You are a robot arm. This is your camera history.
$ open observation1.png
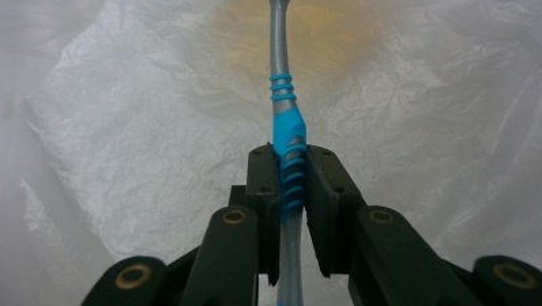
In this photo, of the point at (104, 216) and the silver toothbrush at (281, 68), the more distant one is the point at (104, 216).
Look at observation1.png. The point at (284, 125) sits 10.3 cm from the camera.
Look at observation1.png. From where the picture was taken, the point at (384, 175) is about 16.7 cm away.
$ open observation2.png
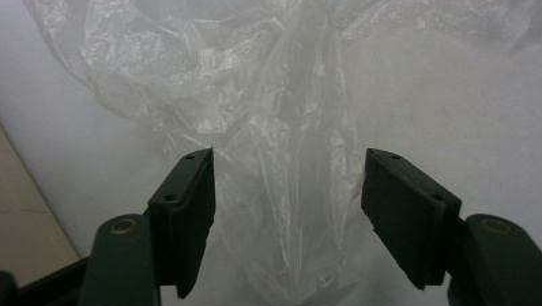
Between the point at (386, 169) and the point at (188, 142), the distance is 7.8 cm.
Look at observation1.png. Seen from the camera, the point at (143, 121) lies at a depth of 17.4 cm.
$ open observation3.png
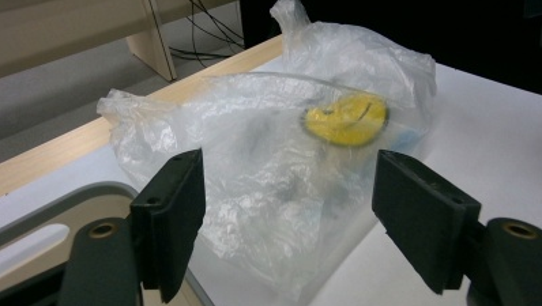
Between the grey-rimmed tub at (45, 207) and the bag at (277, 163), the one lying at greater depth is the bag.
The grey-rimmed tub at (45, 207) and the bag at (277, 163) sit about 18.2 cm from each other.
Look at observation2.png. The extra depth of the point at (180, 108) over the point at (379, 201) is 3.6 cm.
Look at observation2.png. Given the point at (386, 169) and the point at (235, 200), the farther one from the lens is the point at (235, 200).
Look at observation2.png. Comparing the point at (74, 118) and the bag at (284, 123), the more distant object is the point at (74, 118).
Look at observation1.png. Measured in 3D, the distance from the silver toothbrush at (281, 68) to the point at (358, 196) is 5.5 cm.
